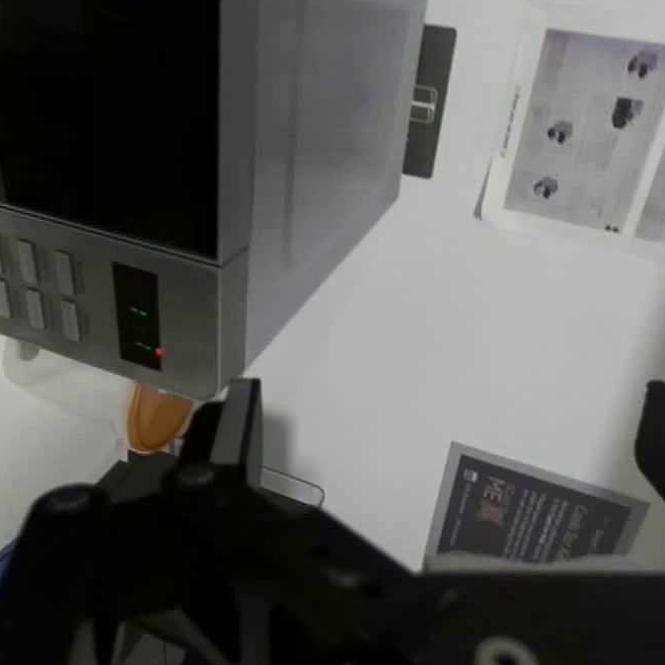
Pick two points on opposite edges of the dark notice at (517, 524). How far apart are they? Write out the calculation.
True size ≈ 23.5 cm
Opposite edges: (436, 504), (628, 552)
Apparent size = √((628 - 436)² + (552 - 504)²) = 198 px
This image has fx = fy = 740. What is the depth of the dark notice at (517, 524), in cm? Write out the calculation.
Distance = focal length · true size / apparent size = 740 · 23.5 / 198 = 87.8 cm
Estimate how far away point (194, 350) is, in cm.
33.2
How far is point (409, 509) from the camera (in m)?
0.990
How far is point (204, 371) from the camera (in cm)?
33.7
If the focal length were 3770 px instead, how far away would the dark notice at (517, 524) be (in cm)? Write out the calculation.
Distance = focal length · true size / apparent size = 3770 · 23.5 / 198 = 447.4 cm
